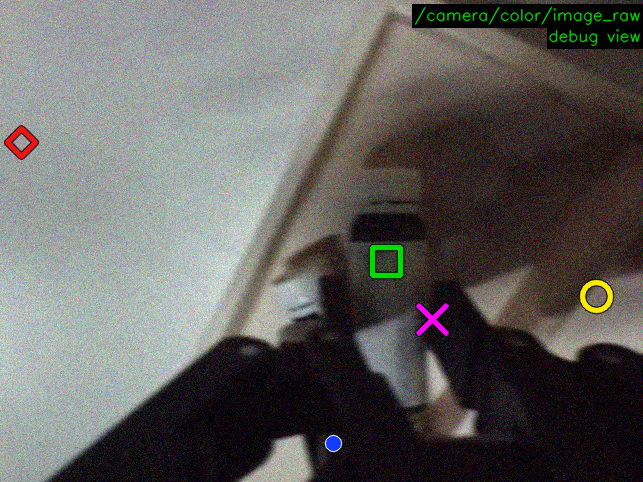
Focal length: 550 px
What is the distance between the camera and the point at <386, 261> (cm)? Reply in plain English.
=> Measured from the camera, the point at <386, 261> is 16.6cm away.
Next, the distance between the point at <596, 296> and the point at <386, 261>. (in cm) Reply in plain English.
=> From the point at <596, 296> to the point at <386, 261> it is 7.5cm.
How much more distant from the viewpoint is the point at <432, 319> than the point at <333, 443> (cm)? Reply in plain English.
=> With the point at <333, 443> set to zero depth, the point at <432, 319> sits at 7.2cm.
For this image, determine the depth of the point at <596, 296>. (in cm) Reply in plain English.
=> The distance between the lens and the point at <596, 296> is 18.7cm.
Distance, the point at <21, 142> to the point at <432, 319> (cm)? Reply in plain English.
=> A string stretched from the point at <21, 142> to the point at <432, 319> would measure 16.5cm.
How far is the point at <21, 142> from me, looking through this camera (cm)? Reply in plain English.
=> Measured from the camera, the point at <21, 142> is 20.7cm away.
